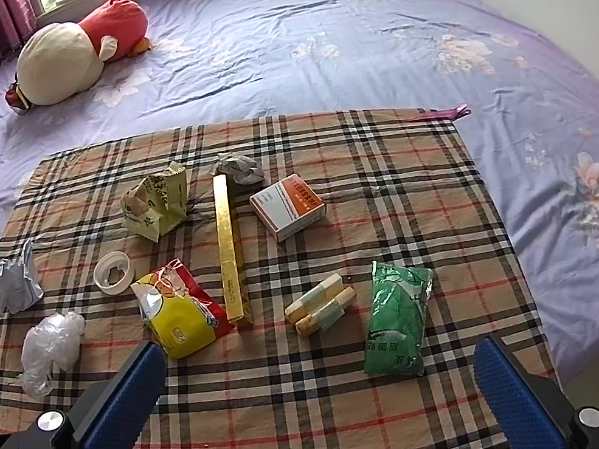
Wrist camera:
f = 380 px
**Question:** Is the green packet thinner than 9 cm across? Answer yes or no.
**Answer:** yes

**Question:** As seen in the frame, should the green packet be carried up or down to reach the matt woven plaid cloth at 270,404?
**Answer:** down

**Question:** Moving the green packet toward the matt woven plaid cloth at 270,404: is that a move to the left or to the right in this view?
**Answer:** left

